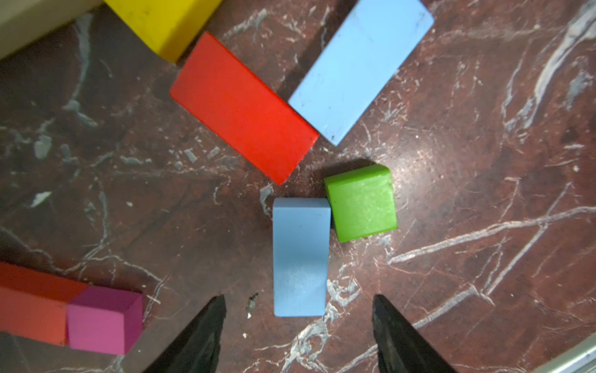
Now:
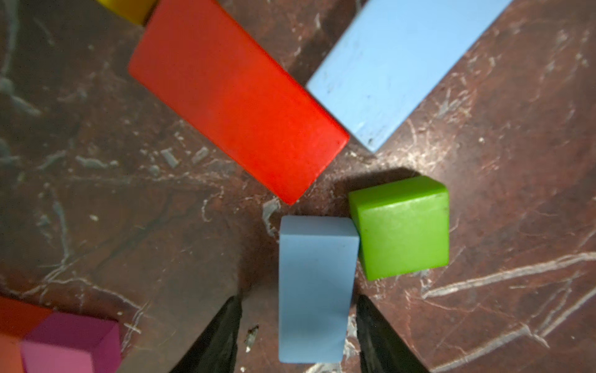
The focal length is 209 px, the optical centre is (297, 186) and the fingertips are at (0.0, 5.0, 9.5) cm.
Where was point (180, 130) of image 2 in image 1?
[199, 135]
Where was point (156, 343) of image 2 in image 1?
[172, 312]
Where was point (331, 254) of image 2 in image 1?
[311, 221]
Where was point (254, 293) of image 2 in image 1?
[253, 264]
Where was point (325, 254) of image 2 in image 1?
[306, 221]
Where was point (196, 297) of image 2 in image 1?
[207, 269]
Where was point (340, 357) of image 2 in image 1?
[326, 320]
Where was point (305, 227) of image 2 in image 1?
[291, 202]
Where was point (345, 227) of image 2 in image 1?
[320, 202]
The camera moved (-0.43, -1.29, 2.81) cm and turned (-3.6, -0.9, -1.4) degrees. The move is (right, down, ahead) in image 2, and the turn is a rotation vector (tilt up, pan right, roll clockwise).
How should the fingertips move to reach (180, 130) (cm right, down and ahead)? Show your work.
In image 1: (199, 135)
Lens distortion: small
Without the rotation = (199, 135) rotated by (3.6, 0.9, 1.4) degrees = (203, 119)
Parallax in x = 203 − 180 = 23 px
Pixels from centre = 203 − 297 = -94 px
Depth = (focal length × move right − pixels from centre × move ahead) ÷ parallax = (209 × (-0.43) − (-94) × 2.81) ÷ 23 = (-89.87 − (-264.14)) ÷ 23 = 174.27 ÷ 23 = 7.6 cm
Right of the camera = (x − centre x) × depth ÷ focal length = (180 − 297) × 7.6 ÷ 209 = -4.3 cm
Down from the camera = (y − centre y) × depth ÷ focal length = (130 − 186) × 7.6 ÷ 209 = -2.0 cm
From the fingertips = (right, down, depth) − fingertips = (-4.3, -2.0, 7.6) − (0.0, 5.0, 9.5) = (-4.3, -7.0, -1.9) cm
Would the fingertips close on that exact spot? no
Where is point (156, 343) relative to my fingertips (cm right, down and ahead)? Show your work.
In image 1: (172, 312)
Lens distortion: small
Without the rotation = (172, 312) rotated by (3.6, 0.9, 1.4) degrees = (178, 291)
Parallax in y = 291 − 343 = -52 px
Pixels from centre = 291 − 186 = 105 px
Depth = (focal length × move down − pixels from centre × move ahead) ÷ parallax = (209 × (-1.29) − 105 × 2.81) ÷ (-52) = (-269.61 − 295.05) ÷ (-52) = -564.66 ÷ (-52) = 10.9 cm
Right of the camera ≈ -7.4 cm
Down from the camera ≈ 7.7 cm
From the fingertips = (right, down, depth) − fingertips = (-7.4, 7.7, 10.9) − (0.0, 5.0, 9.5) = (-7.4, 2.7, 1.4) cm
Would the fingertips close on that exact spot? no
